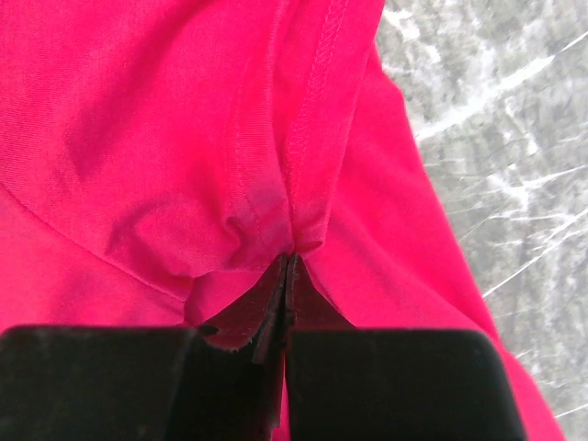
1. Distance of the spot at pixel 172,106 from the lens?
13.2cm
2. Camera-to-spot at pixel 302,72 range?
13.7cm
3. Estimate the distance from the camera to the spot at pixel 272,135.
13.6cm
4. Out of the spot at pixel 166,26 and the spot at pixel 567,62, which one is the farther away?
the spot at pixel 567,62
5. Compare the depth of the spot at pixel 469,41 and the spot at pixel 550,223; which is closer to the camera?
the spot at pixel 469,41
